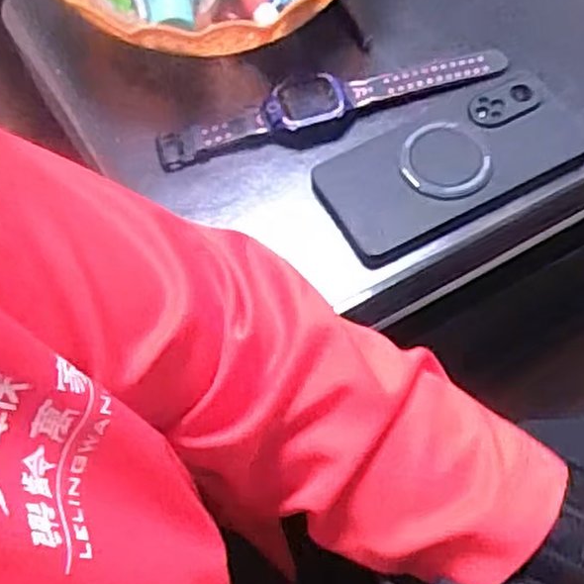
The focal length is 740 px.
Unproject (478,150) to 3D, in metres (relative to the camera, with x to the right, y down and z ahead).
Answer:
(0.116, -0.087, 0.458)

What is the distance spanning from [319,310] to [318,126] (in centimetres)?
20.9

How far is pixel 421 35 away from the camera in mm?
536

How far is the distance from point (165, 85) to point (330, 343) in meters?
0.318

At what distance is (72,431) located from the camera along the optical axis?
0.228 m

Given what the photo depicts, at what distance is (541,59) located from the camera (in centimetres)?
50.7

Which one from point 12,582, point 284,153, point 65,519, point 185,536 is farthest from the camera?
point 284,153

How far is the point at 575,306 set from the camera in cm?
77.1

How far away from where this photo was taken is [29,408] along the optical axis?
8.63 inches

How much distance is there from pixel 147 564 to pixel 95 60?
41.5 cm

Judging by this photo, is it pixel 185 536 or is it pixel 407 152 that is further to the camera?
pixel 407 152

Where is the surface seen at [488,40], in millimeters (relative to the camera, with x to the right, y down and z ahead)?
(138, -175, 524)

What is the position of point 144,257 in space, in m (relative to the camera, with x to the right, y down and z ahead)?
(-0.053, -0.012, 0.271)

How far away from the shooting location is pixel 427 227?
43.2cm

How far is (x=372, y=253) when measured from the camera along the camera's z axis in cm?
42.7

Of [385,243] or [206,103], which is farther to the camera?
[206,103]

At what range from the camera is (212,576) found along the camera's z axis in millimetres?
266

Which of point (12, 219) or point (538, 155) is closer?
point (12, 219)

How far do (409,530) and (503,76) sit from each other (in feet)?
1.058

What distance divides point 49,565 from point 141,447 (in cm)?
5.1

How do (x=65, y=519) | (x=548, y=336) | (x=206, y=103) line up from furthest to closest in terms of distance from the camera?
(x=548, y=336) → (x=206, y=103) → (x=65, y=519)

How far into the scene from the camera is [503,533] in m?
0.290

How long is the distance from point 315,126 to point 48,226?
0.267m
